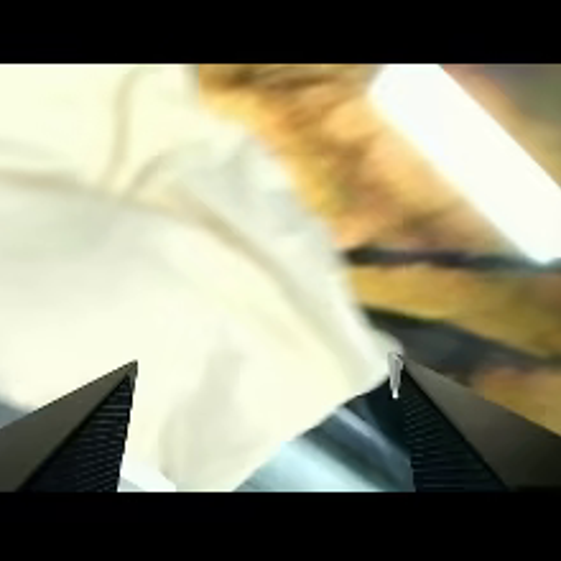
* **pixel <373, 240> distance to camera:** 35 centimeters
* **pixel <432, 342> depth (from camera):** 38 centimeters
* **pixel <350, 309> depth (from camera):** 36 centimeters
* **pixel <121, 314> z-depth:** 34 centimeters
* **Euclidean pixel <373, 240>–pixel <350, 309>:** 4 centimeters
* **distance camera to pixel <350, 116>:** 33 centimeters
* **pixel <19, 146> camera distance:** 31 centimeters
